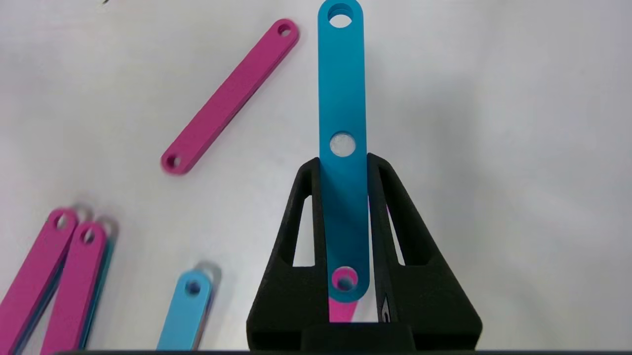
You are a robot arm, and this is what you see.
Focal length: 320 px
In this picture, how far from the camera is the pink strip at <191, 143> in m? Digits only.
Answer: 0.200
Length of the pink strip at <191, 143> in m? Digits only.
Answer: 0.125
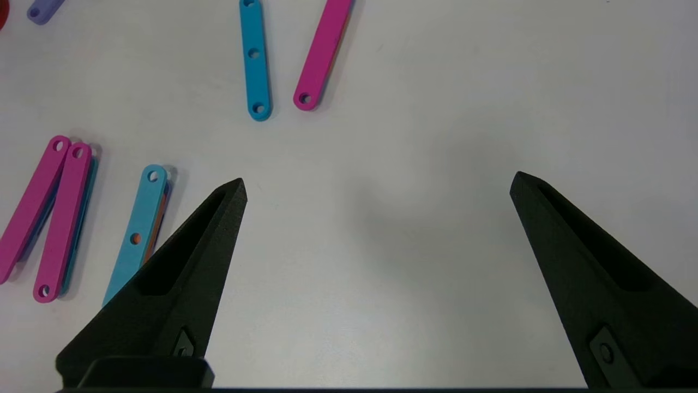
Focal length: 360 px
In this picture, how far from the camera is the long pink strip at <76, 170> in m? Digits only.
Answer: 0.287
Length of the long pink strip at <76, 170> in m? Digits only.
Answer: 0.129
